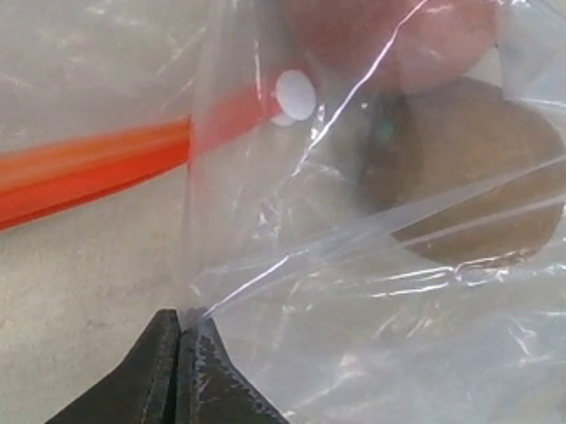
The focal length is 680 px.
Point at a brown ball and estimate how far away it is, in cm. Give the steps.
Location: (453, 136)
Edges: (446, 264), (486, 84)
Size in pixels = √((486 - 446)² + (264 - 84)²) = 184 px
True size ≈ 6.7 cm
Depth = focal length · true size / size in pixels = 680 · 6.7 / 184 = 24.8 cm
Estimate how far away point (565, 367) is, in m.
0.31
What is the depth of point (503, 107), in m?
0.24
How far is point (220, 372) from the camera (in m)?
0.10
